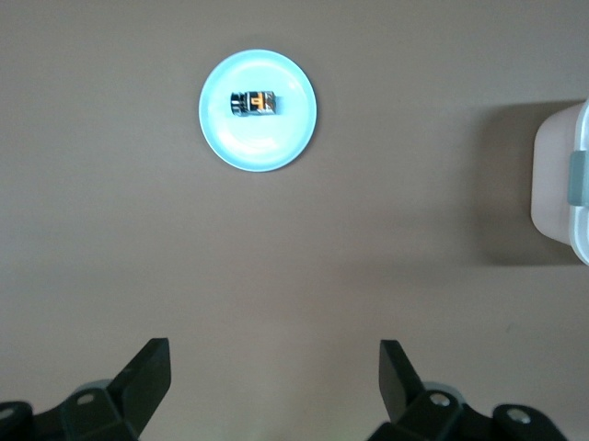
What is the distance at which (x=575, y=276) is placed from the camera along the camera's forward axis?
0.58 meters

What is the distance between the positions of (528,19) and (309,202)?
42.7 centimetres

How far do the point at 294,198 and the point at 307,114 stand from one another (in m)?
0.14

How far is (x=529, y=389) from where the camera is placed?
0.61m

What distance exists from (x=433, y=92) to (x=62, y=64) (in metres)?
0.60

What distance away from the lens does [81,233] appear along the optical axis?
625 millimetres

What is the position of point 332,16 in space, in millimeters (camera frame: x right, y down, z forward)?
(54, -322, 547)

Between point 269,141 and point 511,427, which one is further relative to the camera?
point 269,141

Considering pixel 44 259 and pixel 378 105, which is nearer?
pixel 378 105

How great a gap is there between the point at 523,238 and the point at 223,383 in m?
0.57

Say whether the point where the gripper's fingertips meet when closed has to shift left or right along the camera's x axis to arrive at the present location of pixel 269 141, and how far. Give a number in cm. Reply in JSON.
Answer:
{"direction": "left", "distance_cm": 3.5}

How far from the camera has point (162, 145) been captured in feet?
1.95

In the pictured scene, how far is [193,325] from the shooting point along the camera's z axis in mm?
636

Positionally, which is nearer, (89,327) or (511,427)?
(511,427)

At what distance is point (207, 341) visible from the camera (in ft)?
2.10

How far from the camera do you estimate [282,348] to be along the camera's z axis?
63.1 cm

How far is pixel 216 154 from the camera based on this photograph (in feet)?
1.94

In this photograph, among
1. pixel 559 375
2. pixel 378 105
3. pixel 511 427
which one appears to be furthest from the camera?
pixel 559 375

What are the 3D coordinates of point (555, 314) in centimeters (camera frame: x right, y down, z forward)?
(43.1, 15.1, 59.0)

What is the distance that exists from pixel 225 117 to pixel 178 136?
89 millimetres

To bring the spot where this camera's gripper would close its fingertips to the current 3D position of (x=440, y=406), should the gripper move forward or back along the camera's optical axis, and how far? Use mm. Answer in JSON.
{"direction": "back", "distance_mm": 63}

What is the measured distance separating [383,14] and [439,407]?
0.58 m

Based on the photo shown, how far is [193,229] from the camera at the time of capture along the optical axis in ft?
2.00

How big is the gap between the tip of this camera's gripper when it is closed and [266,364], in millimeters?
512

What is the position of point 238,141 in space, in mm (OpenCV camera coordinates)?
(-95, -134, 578)

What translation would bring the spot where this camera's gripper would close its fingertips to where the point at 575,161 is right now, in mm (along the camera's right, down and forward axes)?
(338, -137, 252)

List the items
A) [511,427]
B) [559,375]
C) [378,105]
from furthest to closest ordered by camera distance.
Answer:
[559,375] > [378,105] > [511,427]
